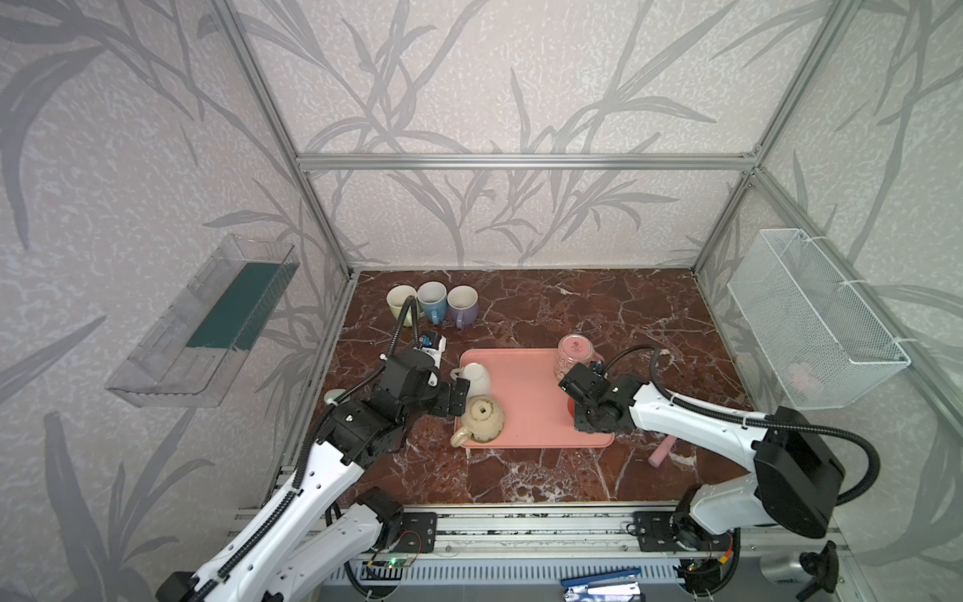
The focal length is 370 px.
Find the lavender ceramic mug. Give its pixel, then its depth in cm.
(464, 300), 108.5 cm
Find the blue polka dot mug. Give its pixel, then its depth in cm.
(432, 295), 107.7 cm
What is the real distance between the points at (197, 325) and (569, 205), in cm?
93.3
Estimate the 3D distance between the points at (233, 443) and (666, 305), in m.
1.174
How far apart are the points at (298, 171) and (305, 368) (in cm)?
53.7
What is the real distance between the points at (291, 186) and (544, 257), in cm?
76.7
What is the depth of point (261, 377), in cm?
86.6
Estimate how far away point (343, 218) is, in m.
1.120
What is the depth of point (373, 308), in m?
1.149
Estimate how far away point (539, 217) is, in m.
1.133
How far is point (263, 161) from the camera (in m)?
0.870
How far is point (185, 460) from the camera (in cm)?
66.2
